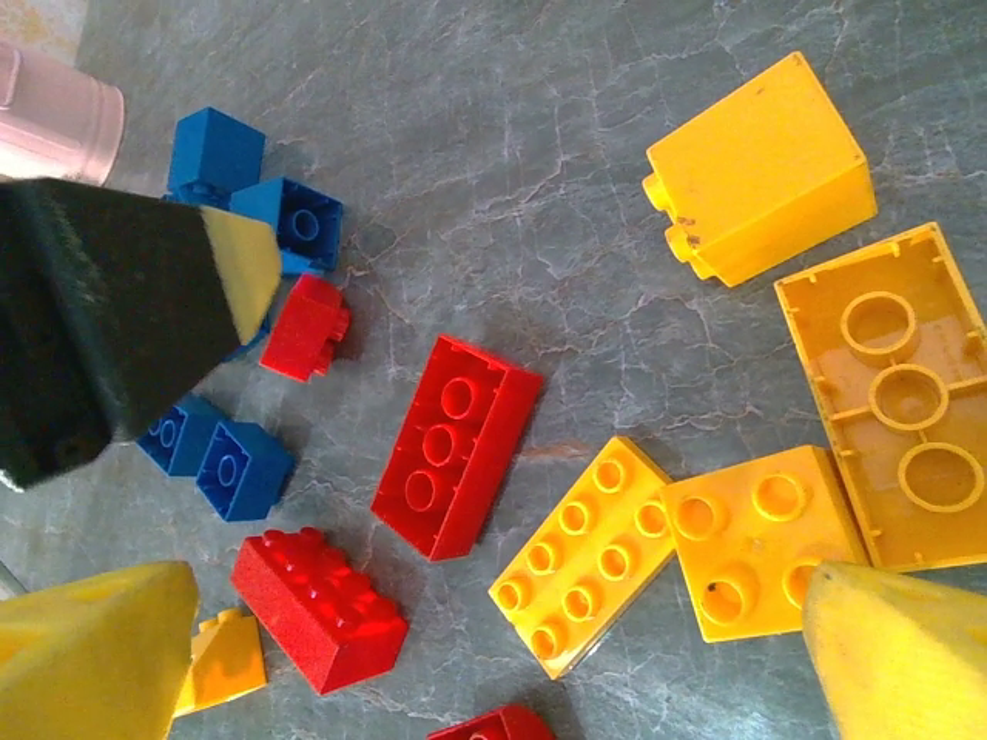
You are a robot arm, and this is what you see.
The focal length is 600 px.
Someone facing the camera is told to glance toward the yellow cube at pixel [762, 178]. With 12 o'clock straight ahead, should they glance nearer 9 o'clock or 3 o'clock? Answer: 9 o'clock
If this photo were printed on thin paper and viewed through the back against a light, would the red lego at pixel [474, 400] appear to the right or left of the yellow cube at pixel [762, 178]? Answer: right
